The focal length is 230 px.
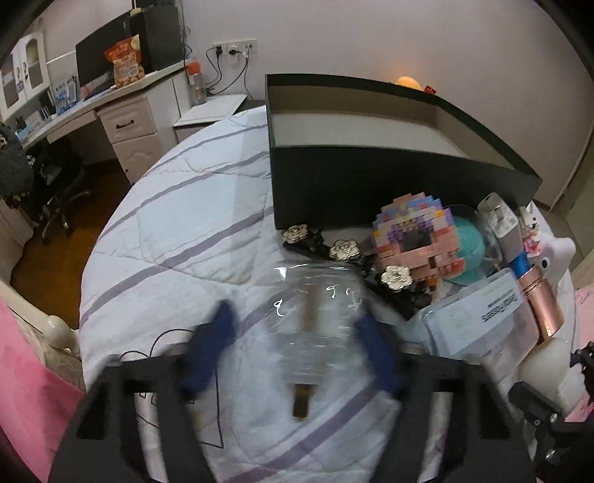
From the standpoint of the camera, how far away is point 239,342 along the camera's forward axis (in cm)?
10.4

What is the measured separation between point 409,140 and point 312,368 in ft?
0.896

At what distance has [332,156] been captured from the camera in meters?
0.104

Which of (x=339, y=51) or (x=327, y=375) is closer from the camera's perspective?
(x=327, y=375)

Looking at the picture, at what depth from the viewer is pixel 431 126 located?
11.27 inches

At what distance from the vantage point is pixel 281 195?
12.1 centimetres

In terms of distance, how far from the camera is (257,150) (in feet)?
0.683

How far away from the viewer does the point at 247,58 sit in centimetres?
91.8

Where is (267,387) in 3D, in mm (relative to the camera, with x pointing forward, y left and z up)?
(91, 11, -66)

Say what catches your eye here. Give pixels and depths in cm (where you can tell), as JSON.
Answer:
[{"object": "pink-and-purple brick model", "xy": [416, 238], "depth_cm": 10.9}, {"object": "white quilt", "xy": [178, 230], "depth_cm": 14.4}, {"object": "black box", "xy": [371, 186], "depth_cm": 12.2}, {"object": "clear jar", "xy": [316, 316]}]

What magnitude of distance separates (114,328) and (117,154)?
1.153 m

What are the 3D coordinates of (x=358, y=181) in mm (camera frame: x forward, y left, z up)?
(118, -36, 35)

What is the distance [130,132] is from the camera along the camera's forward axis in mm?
742

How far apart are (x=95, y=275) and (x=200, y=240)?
89 millimetres

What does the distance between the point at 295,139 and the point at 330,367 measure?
20.5 cm

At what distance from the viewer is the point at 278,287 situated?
0.124 m

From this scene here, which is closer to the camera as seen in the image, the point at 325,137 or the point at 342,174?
the point at 342,174

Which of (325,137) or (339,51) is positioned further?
(339,51)
